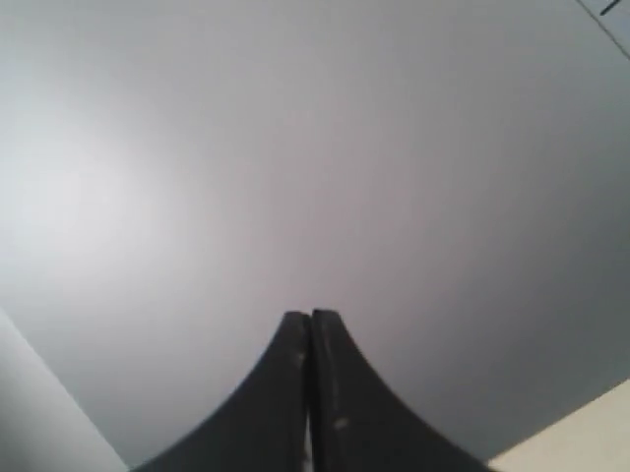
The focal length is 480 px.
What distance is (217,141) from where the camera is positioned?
0.866m

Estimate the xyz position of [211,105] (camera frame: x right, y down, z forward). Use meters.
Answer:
(-0.181, -0.195, 0.859)

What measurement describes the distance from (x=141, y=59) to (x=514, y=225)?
28.18 inches

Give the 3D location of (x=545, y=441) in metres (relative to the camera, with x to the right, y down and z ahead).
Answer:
(0.305, 0.296, 0.644)

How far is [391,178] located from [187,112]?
38.0cm

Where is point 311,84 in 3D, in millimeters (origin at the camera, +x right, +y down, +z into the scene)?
(-4, -229, 841)

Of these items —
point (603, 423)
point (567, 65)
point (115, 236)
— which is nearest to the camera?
point (603, 423)

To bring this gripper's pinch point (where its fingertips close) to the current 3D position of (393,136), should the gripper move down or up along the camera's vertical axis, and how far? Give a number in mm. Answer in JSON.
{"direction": "up", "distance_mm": 172}

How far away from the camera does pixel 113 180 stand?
89.1 cm

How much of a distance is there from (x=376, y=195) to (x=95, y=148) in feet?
1.685

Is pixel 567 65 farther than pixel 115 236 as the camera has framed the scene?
No

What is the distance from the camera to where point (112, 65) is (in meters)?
0.862

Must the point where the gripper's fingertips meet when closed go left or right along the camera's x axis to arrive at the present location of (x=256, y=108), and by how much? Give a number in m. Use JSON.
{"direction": "left", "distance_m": 0.100}

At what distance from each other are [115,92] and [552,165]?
2.530 feet

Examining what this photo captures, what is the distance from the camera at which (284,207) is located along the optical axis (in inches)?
34.42

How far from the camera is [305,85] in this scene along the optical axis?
0.842 m

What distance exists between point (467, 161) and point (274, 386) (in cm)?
81.9

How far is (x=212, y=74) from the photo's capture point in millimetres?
852

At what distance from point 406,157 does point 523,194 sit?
0.692ft

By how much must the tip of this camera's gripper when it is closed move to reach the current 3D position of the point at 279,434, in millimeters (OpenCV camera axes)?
(-4, -1, -51)

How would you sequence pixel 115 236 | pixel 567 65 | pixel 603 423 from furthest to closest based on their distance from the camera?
1. pixel 115 236
2. pixel 567 65
3. pixel 603 423

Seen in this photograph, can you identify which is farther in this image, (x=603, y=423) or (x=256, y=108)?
(x=256, y=108)

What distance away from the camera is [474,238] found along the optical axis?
0.864 m

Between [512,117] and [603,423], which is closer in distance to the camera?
[603,423]

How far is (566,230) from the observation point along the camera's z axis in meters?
0.844

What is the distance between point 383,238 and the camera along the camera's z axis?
87.4cm

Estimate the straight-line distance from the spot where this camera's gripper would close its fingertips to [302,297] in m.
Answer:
0.786
